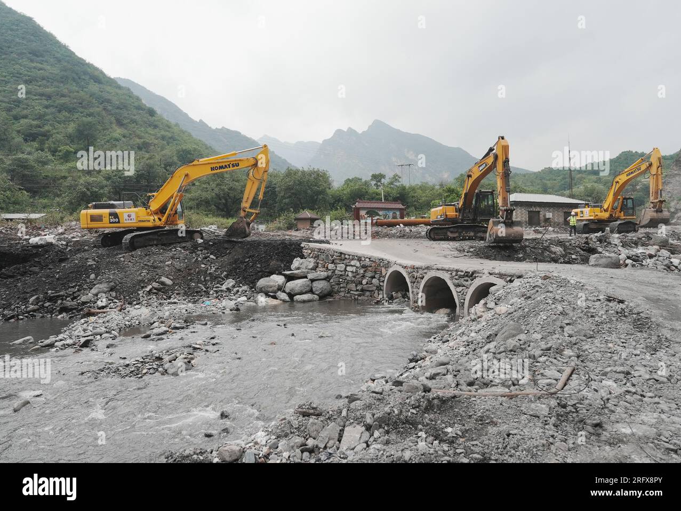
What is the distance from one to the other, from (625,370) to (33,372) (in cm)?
930

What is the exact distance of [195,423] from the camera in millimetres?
5045

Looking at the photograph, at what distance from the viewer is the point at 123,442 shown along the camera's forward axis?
15.2ft

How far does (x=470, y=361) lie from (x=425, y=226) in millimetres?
21916

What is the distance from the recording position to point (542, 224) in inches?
1240

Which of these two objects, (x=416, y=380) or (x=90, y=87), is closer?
(x=416, y=380)

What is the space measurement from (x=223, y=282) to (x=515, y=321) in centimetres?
1084

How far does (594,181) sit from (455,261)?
65322 mm

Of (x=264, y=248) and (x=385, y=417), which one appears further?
(x=264, y=248)

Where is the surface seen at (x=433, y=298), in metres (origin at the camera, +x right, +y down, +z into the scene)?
(2.90, 1.34, 11.77)

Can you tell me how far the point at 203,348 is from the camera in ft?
26.7

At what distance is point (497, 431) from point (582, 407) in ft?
3.18

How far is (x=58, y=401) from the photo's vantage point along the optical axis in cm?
575

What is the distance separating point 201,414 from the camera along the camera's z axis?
530cm

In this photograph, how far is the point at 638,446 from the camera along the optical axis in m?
3.12

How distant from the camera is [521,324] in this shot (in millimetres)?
6266

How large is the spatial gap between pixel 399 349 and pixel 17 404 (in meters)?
6.50

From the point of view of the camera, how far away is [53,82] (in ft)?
223

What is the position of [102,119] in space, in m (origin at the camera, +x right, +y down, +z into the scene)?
(-39.17, -22.39, 62.17)

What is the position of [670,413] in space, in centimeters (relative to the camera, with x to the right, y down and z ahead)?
(309, 148, 352)

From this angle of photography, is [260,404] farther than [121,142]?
No

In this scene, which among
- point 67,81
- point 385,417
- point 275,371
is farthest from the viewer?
point 67,81
